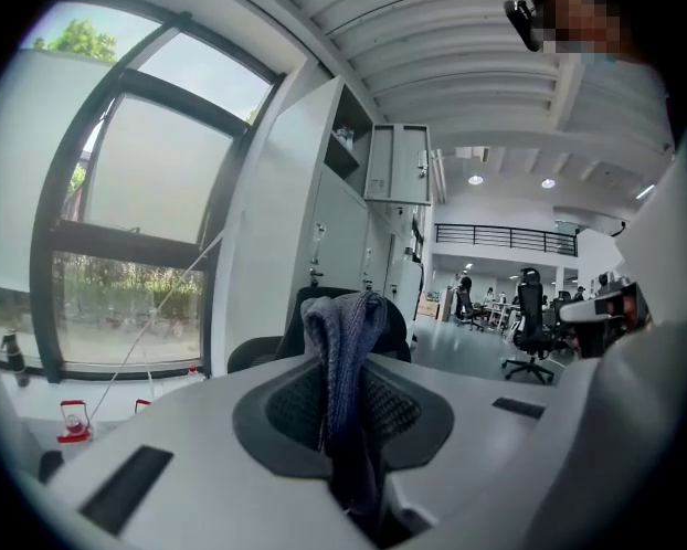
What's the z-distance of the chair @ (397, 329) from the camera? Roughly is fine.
About 46 cm.
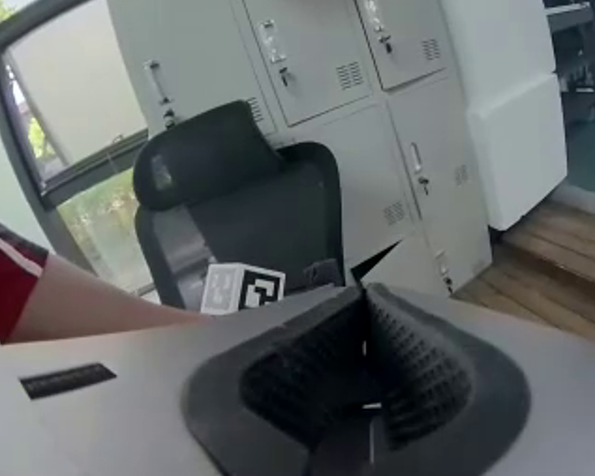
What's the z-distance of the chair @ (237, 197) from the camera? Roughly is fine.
About 63 cm.
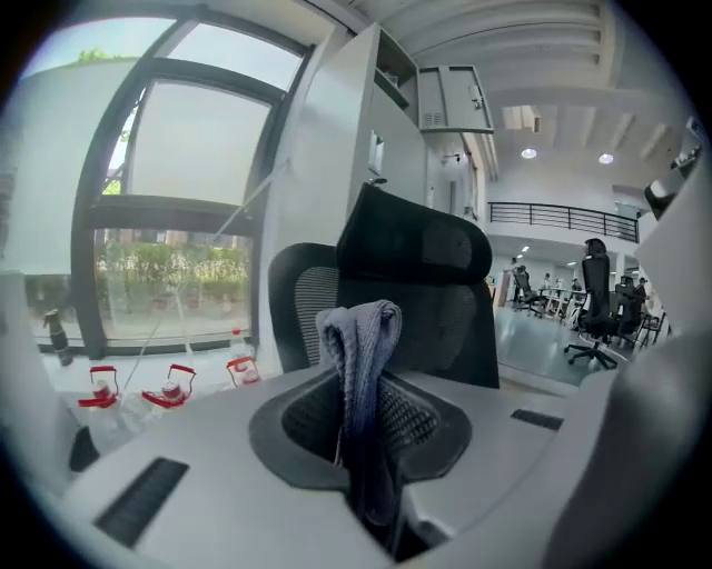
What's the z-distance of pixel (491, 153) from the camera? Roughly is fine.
About 374 cm.
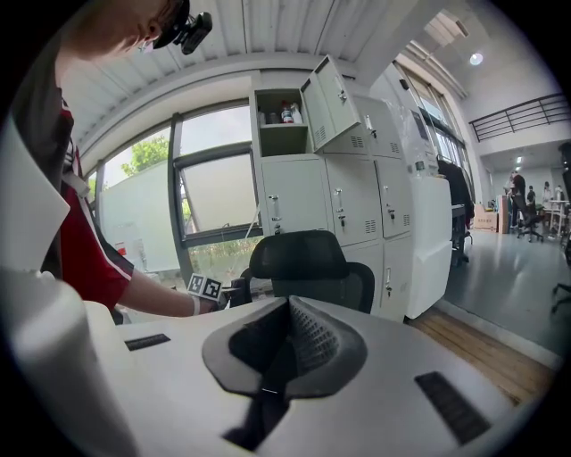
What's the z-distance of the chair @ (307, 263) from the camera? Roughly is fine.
About 47 cm.
